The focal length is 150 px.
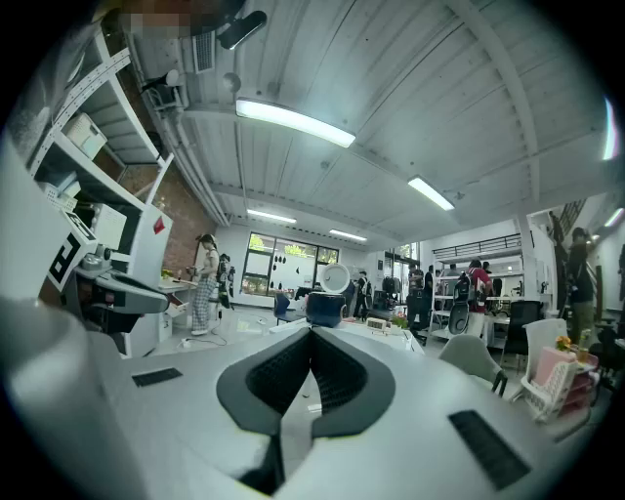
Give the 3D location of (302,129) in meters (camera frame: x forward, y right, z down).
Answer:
(1.225, -0.101, -1.255)

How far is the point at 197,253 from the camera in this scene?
3.141 meters

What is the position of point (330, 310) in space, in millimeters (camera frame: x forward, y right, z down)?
(935, 120, 372)

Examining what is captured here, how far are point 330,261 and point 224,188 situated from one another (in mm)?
3995

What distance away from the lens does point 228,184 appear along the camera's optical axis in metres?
2.837

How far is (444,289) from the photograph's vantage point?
9.178ft

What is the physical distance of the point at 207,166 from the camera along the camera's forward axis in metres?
2.249

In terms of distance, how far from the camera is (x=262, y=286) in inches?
185.80

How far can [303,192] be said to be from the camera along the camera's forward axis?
301.2 cm

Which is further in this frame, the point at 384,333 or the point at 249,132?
the point at 249,132

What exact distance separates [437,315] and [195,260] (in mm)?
6064

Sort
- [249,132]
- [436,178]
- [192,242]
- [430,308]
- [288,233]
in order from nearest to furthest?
[249,132]
[436,178]
[430,308]
[192,242]
[288,233]

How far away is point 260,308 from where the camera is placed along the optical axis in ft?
14.957

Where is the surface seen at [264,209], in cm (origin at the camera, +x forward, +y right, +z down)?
(382.6, -131.3, -121.1)

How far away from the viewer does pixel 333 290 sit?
47.77 inches

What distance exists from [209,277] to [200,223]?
7.354ft

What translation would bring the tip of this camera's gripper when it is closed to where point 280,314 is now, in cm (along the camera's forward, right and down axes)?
(237.2, -55.2, 103.2)

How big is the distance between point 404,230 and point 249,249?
4991 millimetres

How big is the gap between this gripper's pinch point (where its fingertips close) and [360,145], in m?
2.272

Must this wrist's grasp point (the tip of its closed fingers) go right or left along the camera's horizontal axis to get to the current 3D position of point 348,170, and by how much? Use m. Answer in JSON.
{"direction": "right", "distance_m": 0.594}

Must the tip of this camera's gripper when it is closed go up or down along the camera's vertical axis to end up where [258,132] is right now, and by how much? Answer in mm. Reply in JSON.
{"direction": "up", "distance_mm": 1701}

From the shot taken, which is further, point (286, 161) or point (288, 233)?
point (288, 233)

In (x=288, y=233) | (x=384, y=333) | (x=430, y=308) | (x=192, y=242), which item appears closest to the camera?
(x=384, y=333)

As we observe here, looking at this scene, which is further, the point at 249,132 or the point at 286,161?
the point at 286,161

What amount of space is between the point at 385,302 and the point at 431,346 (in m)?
3.281

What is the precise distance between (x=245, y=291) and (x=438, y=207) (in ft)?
18.889

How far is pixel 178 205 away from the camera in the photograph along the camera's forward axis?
6.782 ft
